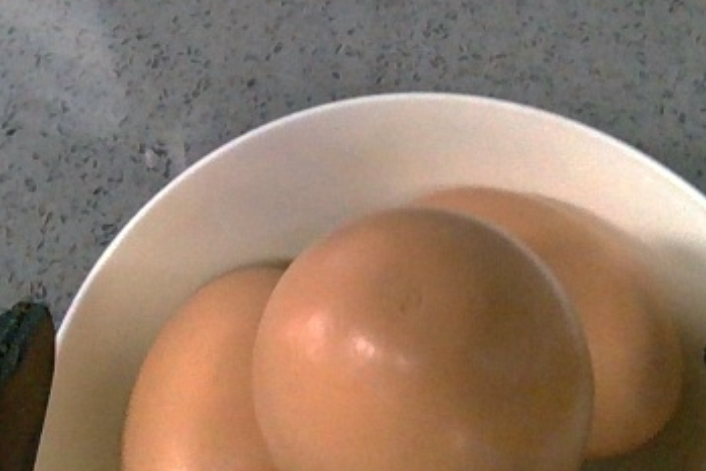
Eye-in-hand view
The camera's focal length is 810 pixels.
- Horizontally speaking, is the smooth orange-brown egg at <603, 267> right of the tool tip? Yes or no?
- yes
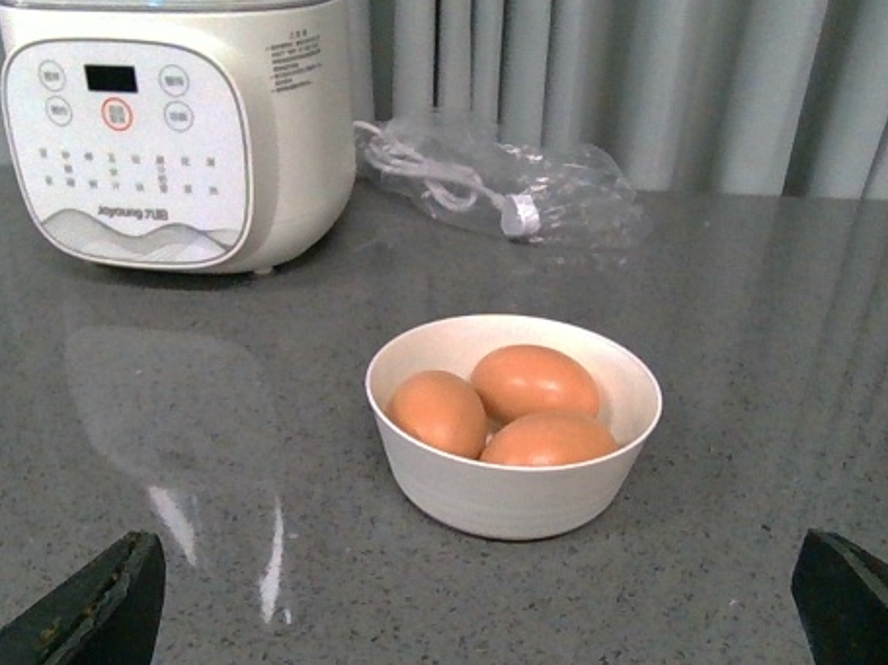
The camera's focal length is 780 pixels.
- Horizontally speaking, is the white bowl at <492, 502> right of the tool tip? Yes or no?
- yes
